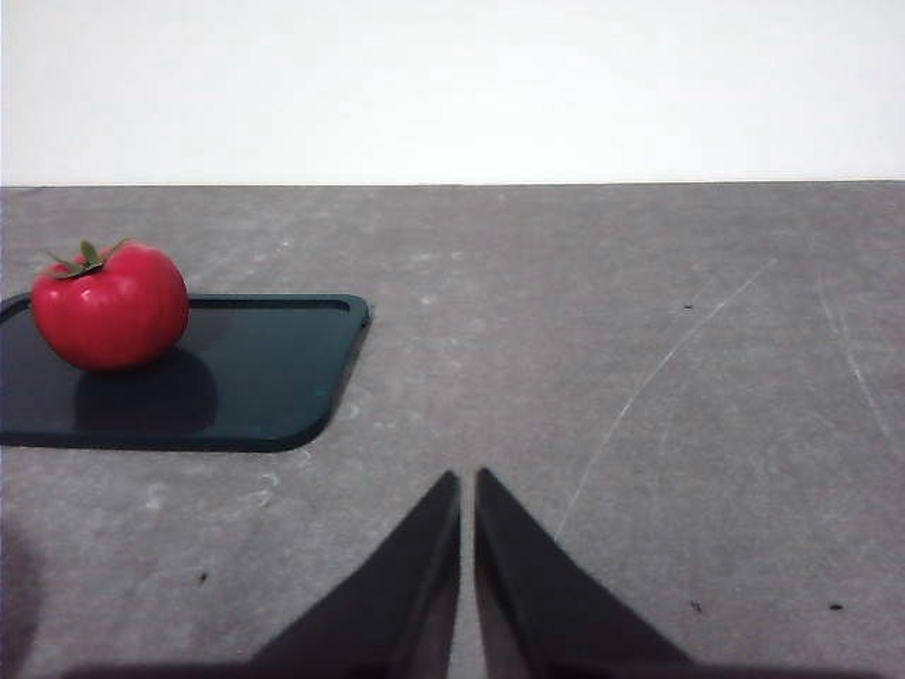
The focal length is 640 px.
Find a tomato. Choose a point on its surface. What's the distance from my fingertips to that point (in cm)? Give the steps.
Where the fingertips would meet: pixel (468, 491), depth: about 12.3 cm
Tomato: pixel (112, 306), depth: about 35.2 cm
Forward = object depth - fingertip depth = 35.2 - 12.3 = 22.9 cm
Right of the fingertips: about -19.4 cm
Down from the fingertips: about -4.7 cm
Total distance = sqrt(forward^2 + right^2 + down^2) = sqrt(22.9^2 + (-19.4)^2 + (-4.7)^2) = 30.4 cm
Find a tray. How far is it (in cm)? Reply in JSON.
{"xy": [270, 374], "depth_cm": 38.2}
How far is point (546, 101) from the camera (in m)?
0.654
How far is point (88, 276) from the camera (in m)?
0.359
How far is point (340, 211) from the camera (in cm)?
63.6
